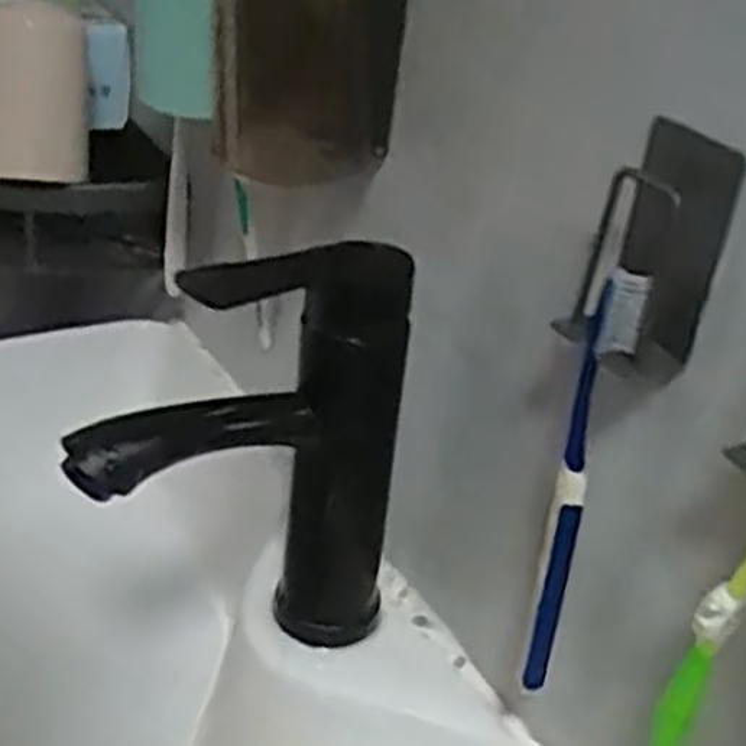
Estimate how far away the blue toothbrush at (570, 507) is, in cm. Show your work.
Edge pixels: (628, 273), (520, 684)
Real size across the view ≈ 15.1 cm
Size in pixels = √((628 - 520)² + (684 - 273)²) = 425 px
Focal length ≈ 1130 px
Depth = focal length × real size / size in pixels = 1130 × 15.1 / 425 = 40.1 cm
